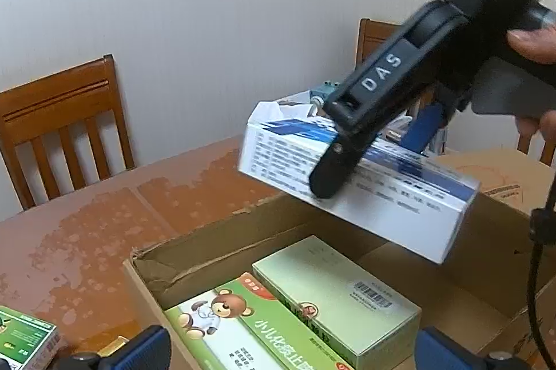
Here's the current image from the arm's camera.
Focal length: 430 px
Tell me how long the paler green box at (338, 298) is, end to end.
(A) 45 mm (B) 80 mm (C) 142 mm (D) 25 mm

C

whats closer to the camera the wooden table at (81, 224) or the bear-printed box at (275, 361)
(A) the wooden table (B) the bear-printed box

B

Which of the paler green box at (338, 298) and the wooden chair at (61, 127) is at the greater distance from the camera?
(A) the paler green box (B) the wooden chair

B

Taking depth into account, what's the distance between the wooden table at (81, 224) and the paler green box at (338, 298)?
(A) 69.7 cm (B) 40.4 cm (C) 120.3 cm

B

